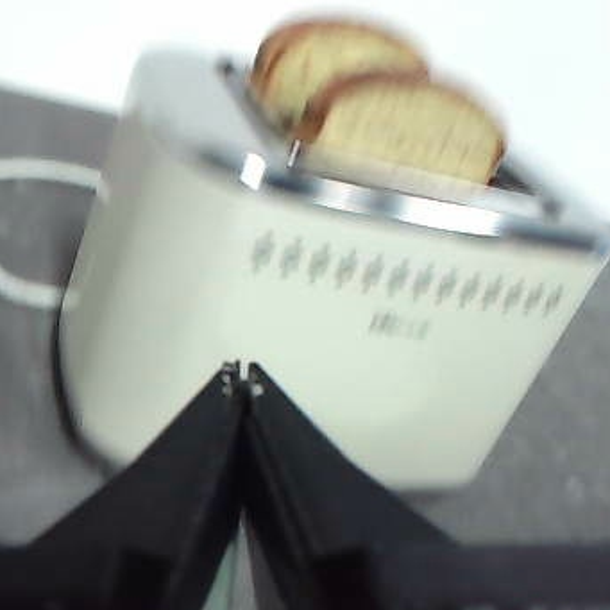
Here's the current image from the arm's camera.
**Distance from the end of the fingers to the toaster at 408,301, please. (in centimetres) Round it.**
The Euclidean distance from the gripper fingertips to the toaster at 408,301 is 25 cm.

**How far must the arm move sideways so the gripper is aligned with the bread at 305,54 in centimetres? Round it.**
The left/right displacement of the bread at 305,54 relative to the tool tip is 3 cm to the right.

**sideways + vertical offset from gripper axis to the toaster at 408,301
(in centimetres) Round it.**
To center the toaster at 408,301 on the tool axis, the gripper moves 8 cm to the right and 9 cm down.

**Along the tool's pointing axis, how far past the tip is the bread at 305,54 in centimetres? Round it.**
Only counting the approach direction, the bread at 305,54 is forward of the fingertip plane by 29 cm.

